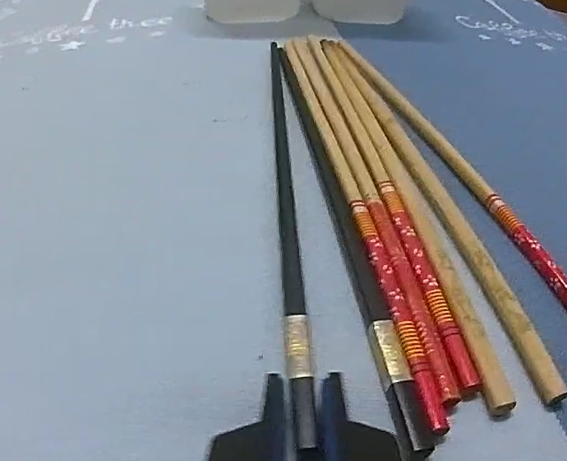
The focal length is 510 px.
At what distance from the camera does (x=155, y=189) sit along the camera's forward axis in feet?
0.619

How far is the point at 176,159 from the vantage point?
0.203m

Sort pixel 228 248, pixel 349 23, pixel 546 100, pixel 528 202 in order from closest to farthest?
pixel 228 248
pixel 528 202
pixel 546 100
pixel 349 23

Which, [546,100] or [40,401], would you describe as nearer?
[40,401]

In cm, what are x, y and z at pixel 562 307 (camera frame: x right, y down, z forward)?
(9.5, 2.5, 15.1)

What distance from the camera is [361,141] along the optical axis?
0.685 feet

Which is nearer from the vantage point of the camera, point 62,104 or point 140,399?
point 140,399

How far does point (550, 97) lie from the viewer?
269 millimetres

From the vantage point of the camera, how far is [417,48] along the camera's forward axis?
30.0 cm

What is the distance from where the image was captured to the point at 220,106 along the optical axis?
23.5 cm

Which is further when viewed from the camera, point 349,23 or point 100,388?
point 349,23

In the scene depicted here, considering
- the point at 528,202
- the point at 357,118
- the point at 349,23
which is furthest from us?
the point at 349,23

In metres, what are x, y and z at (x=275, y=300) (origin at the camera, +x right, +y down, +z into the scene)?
(-0.002, 0.021, 0.152)

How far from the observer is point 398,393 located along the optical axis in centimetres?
12.3

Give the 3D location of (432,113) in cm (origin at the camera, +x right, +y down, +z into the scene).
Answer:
(7.4, -5.9, 24.0)

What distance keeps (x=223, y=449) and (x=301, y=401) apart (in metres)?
0.033

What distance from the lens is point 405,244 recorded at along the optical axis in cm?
16.5

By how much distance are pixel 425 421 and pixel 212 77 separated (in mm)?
205

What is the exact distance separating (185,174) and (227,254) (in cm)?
4.8

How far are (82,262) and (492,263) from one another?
137 mm

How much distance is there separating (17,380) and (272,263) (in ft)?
0.289

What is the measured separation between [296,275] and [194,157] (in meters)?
0.078

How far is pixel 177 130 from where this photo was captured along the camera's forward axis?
21.9cm
